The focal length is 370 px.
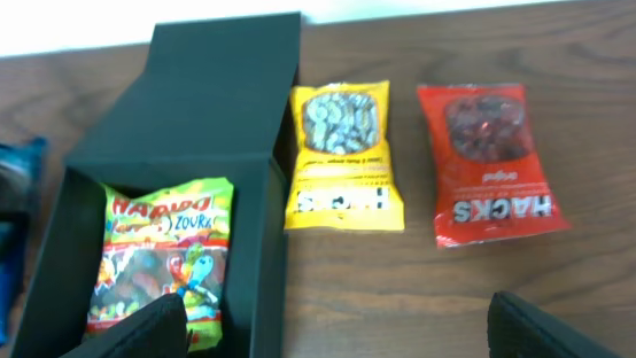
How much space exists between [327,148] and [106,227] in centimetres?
23.9

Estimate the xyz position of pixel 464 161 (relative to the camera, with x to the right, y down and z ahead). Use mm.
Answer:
(139, -17, 347)

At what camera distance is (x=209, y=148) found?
13.35 inches

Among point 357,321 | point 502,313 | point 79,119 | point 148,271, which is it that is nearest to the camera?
point 502,313

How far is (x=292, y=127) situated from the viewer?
0.424m

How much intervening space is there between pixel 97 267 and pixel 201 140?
0.168 metres

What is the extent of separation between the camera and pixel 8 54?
22.11 inches

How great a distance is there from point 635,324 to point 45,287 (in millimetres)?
507

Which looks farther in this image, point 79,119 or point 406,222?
point 79,119

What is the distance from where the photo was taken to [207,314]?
33.6 cm

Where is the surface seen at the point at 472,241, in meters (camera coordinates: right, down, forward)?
(0.142, 0.057, 0.335)

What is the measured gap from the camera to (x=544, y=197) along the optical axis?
333mm

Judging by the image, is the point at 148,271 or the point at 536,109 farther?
the point at 536,109

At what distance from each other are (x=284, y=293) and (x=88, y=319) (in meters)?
0.184

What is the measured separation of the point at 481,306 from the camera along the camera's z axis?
32.6cm

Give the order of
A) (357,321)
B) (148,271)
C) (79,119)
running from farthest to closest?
(79,119)
(148,271)
(357,321)

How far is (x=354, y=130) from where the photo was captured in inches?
15.01

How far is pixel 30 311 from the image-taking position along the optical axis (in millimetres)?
311

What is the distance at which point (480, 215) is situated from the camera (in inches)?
13.39

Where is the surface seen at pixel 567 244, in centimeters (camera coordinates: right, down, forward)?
(23.3, 6.1, 33.4)

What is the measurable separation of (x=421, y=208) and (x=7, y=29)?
0.599m

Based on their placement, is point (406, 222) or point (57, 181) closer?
point (406, 222)

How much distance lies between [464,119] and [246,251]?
9.98 inches
